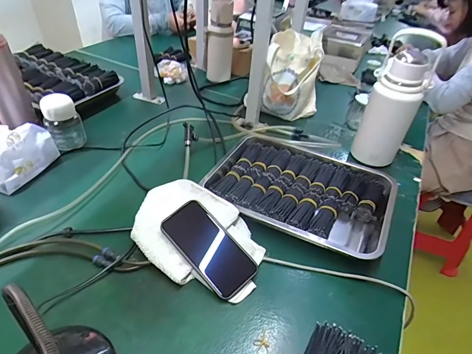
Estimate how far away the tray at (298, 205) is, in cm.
64.8
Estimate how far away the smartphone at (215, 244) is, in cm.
51.0
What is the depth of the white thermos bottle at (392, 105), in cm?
71.7
